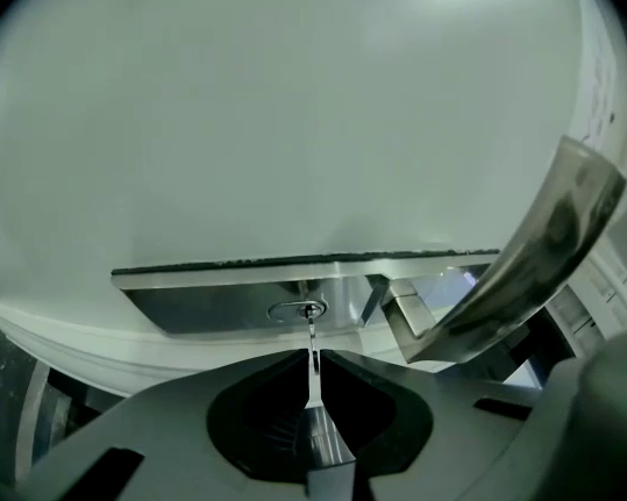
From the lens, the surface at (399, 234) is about 9.8 centimetres away.
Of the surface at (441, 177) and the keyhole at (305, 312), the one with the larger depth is the keyhole at (305, 312).
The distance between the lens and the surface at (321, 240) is 9.3 centimetres.
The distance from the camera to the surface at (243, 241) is 8.5 centimetres.
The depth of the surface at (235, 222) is 7.9 centimetres.
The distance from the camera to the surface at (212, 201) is 7.1 centimetres.
